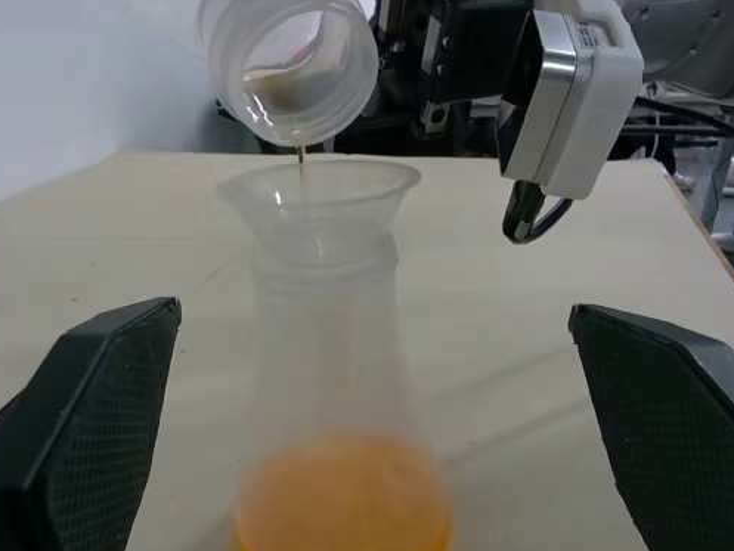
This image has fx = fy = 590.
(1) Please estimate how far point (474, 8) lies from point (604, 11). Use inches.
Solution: roughly 1.4 in
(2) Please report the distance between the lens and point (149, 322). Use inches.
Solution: It's 3.3 in away.
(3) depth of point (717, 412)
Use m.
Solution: It's about 0.068 m away.
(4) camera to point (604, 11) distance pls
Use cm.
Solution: It's 16.9 cm away.
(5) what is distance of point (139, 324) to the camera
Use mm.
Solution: It's about 81 mm away.
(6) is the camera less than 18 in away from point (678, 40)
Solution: yes
